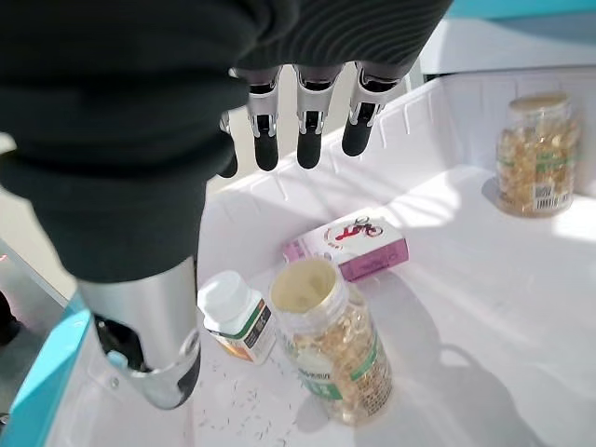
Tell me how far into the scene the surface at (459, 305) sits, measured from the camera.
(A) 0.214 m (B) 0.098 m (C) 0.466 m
(A) 0.214 m
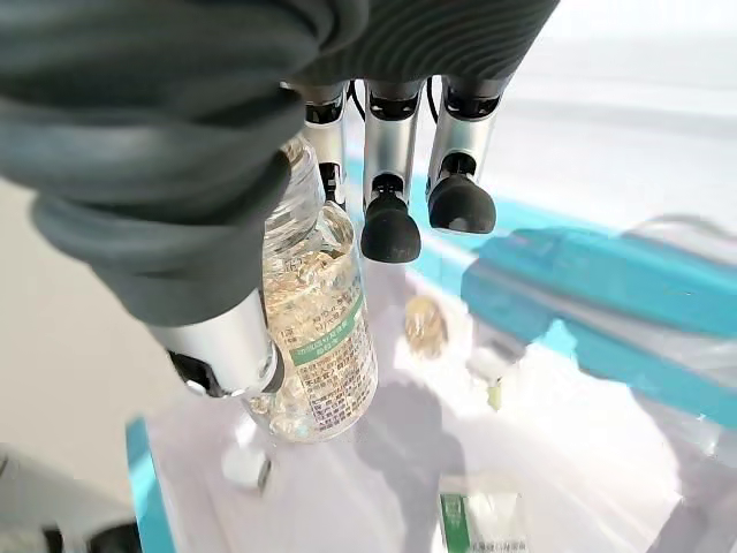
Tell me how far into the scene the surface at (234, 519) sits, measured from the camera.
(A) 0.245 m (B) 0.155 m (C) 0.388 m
(C) 0.388 m
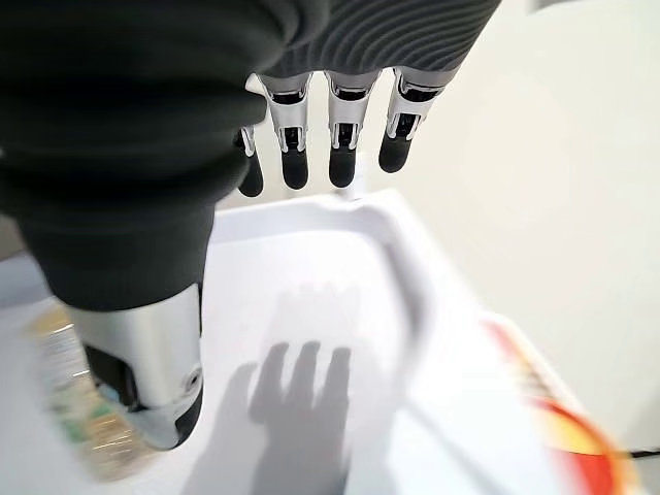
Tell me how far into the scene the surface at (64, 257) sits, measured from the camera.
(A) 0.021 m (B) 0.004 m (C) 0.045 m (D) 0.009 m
(C) 0.045 m
